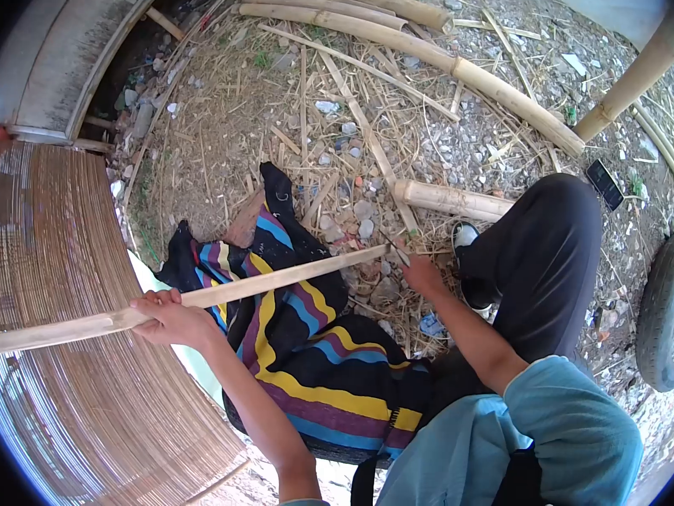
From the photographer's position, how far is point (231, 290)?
0.370 meters

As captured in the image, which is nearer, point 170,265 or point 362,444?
point 362,444

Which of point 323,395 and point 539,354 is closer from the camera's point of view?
point 539,354

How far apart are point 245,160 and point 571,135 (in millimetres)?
1117

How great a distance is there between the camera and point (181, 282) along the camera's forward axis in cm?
94.3

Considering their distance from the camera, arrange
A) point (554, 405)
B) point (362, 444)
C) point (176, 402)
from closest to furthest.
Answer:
1. point (554, 405)
2. point (362, 444)
3. point (176, 402)

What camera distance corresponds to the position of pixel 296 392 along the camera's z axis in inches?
15.42

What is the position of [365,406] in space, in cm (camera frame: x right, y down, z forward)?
(4.5, 26.1, 38.1)

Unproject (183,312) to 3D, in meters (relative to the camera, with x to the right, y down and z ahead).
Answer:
(-0.187, 0.074, 0.270)

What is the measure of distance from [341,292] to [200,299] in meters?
0.445

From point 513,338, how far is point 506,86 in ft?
2.225

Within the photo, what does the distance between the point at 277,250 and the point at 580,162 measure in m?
1.033

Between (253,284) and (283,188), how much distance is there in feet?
1.520

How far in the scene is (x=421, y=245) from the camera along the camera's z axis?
710mm

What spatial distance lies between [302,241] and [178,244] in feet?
2.115

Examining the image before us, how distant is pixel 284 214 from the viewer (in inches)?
30.53

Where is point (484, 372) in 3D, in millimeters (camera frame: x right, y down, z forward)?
(214, 180, 307)

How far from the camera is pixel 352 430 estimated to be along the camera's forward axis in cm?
35.9

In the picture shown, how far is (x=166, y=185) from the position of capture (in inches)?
41.31

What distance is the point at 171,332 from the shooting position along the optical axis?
256mm

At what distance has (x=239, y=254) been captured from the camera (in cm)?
87.8

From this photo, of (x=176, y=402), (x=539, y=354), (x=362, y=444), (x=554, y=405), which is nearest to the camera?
(x=554, y=405)
